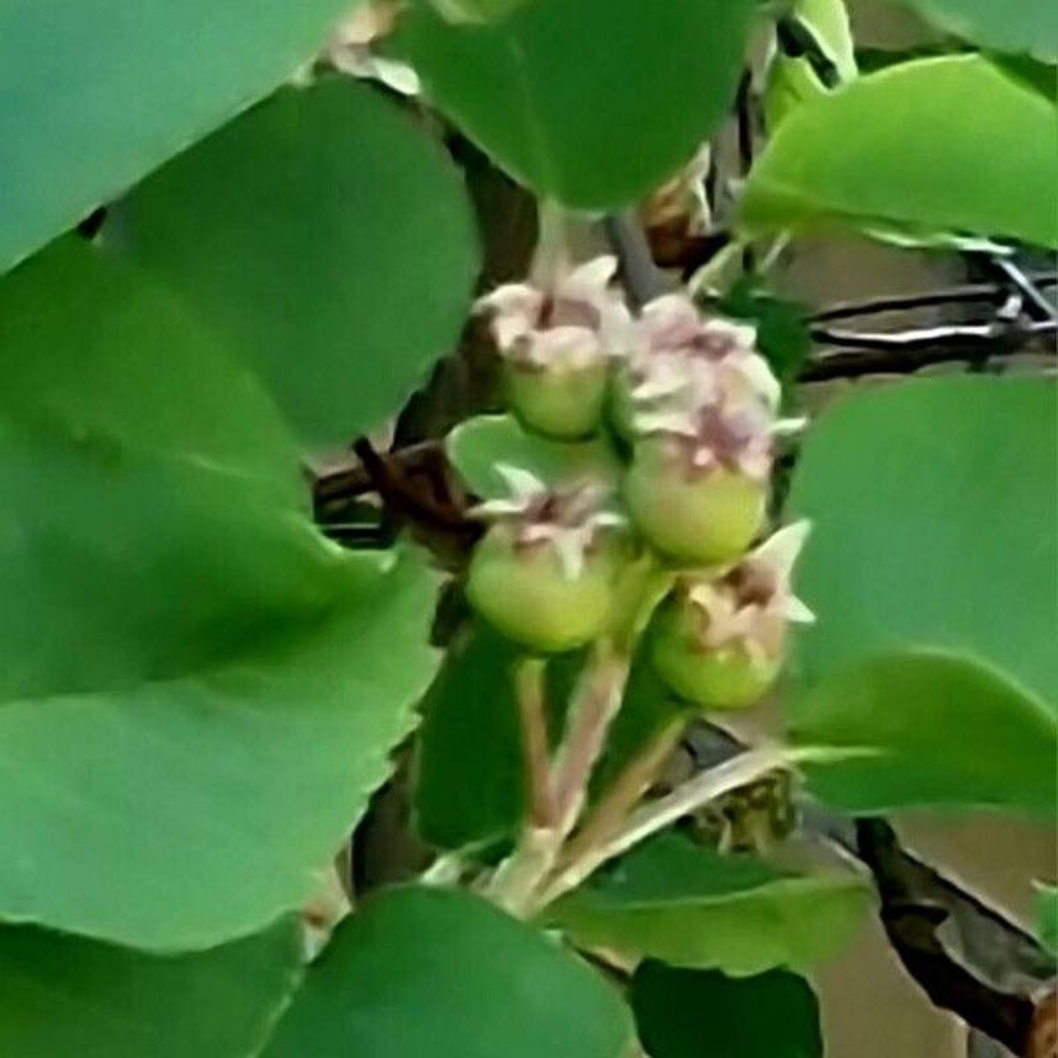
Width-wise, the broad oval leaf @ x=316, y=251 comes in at 0.017 metres.
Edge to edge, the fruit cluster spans 0.017 metres.
